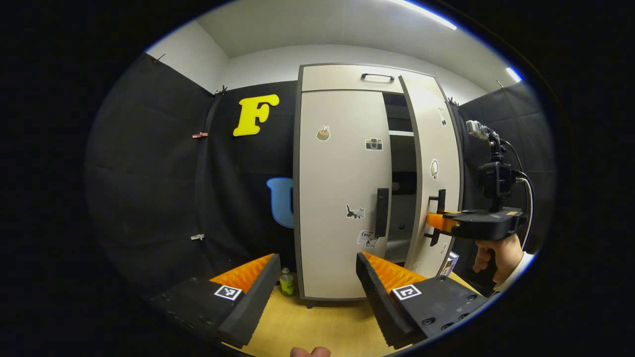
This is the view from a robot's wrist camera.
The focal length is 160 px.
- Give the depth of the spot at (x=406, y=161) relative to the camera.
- 26.5 in or so.
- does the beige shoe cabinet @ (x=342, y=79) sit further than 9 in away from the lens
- yes
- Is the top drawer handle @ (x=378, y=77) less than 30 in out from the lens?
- yes
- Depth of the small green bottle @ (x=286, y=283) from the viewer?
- 23.5 in, roughly.
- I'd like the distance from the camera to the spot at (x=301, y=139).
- I'd estimate 16.6 in.
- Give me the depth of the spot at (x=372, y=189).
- The depth is 15.8 in.
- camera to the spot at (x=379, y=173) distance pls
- 15.7 in, roughly.
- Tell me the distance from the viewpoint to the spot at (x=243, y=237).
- Roughly 33.6 in from the viewpoint.
